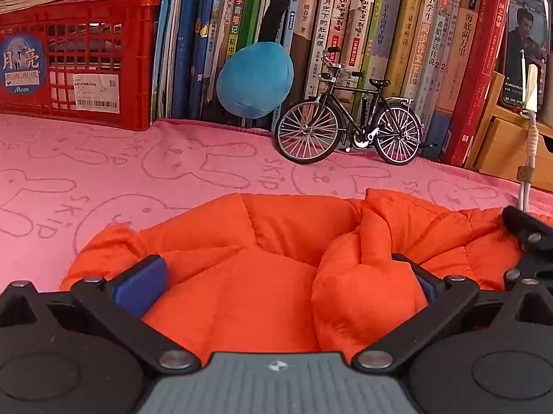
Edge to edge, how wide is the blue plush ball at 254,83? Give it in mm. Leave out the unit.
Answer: 76
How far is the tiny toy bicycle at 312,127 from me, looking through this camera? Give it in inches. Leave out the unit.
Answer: 12.6
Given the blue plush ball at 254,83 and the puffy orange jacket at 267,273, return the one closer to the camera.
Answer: puffy orange jacket
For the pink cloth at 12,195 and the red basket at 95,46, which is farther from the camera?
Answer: red basket
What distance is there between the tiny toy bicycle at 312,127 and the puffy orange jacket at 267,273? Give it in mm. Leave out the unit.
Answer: 207
